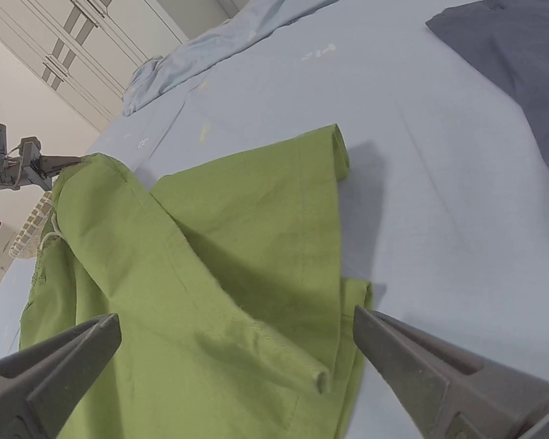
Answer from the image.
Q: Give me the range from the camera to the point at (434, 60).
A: Around 192 millimeters.
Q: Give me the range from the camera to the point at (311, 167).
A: Around 152 millimeters.
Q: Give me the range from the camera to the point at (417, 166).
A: Around 153 millimeters.
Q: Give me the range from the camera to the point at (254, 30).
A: Around 483 millimeters.
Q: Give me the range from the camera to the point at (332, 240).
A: Around 131 millimeters.
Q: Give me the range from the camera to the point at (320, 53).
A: Around 302 millimeters.
